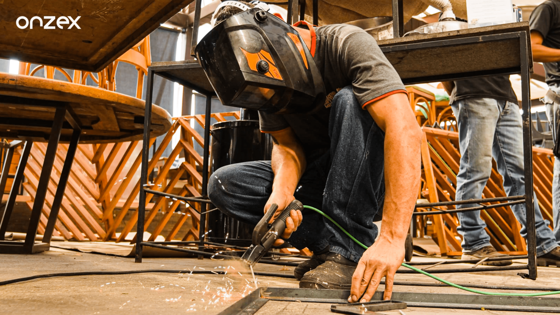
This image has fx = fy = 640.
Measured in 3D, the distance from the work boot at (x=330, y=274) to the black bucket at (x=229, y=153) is 3.8 feet.
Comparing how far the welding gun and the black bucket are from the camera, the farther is the black bucket.
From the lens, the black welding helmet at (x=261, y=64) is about 5.1 feet away.
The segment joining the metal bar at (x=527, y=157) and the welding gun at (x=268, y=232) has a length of 2.9 feet.
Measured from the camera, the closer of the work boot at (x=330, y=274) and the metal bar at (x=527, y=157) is the work boot.
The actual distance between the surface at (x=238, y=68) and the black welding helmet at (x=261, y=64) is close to 0.2 feet.
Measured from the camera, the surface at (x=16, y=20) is 5.5 feet away.
